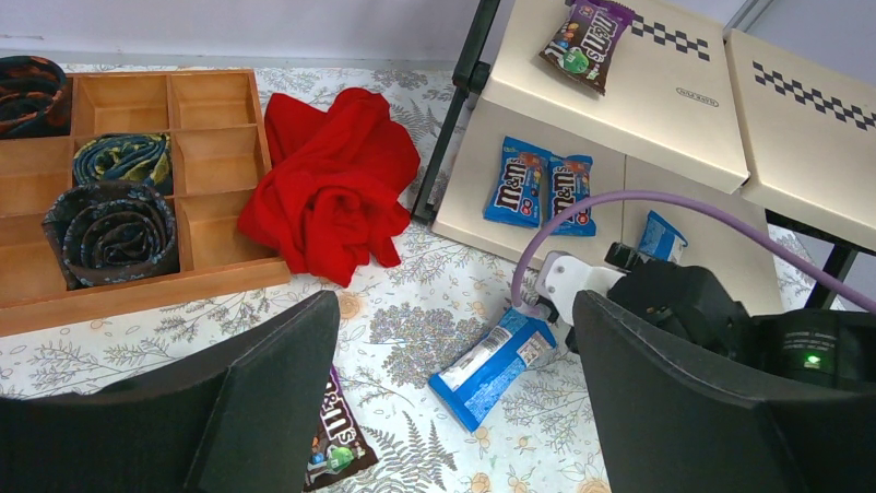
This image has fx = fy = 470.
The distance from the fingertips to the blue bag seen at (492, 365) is 33.3 centimetres.
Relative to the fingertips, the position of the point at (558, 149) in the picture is higher.
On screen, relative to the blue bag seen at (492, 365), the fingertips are higher.
